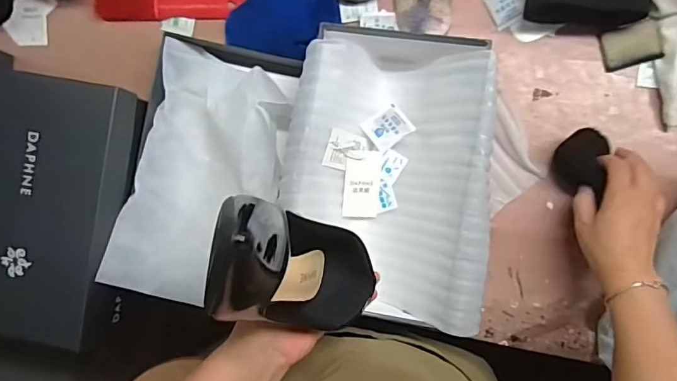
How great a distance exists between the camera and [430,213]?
53.2 centimetres

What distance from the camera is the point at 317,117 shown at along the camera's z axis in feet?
1.741

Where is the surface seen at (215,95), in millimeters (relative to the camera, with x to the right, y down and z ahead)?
(-145, -111, 579)

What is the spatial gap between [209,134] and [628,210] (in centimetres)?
46.6

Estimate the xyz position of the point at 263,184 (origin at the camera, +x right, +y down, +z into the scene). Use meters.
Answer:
(-0.087, -0.006, 0.564)

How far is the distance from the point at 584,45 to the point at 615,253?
250mm

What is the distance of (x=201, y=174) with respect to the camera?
0.597 m

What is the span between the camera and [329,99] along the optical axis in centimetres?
53.1

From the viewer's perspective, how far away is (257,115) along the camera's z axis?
547mm

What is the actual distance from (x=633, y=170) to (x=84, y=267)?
1.955ft

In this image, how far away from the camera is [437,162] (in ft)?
1.756

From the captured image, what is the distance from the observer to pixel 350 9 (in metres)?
0.598

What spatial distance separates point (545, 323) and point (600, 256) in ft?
0.410

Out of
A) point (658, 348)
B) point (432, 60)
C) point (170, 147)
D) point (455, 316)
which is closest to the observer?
point (658, 348)

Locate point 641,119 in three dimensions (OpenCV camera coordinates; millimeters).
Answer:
(349, -80, 558)

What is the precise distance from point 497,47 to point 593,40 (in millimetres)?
108

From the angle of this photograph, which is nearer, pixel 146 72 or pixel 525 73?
pixel 525 73

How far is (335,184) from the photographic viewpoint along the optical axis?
55.1 cm

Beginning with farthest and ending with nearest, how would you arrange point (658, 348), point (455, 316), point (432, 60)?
point (432, 60) > point (455, 316) > point (658, 348)

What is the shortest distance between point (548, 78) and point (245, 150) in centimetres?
36.0

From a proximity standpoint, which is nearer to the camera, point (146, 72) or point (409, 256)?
point (409, 256)

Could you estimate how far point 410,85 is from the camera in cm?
56.0

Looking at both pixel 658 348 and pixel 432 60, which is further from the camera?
pixel 432 60
